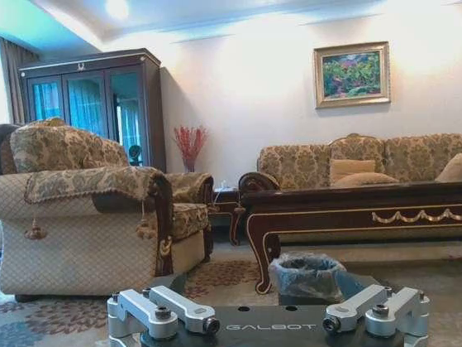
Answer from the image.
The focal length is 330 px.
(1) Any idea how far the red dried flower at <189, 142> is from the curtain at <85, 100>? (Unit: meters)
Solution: about 1.284 m
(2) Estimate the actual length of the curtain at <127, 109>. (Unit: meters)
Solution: about 0.517 m
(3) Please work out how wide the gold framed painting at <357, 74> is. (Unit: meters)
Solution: about 0.775 m
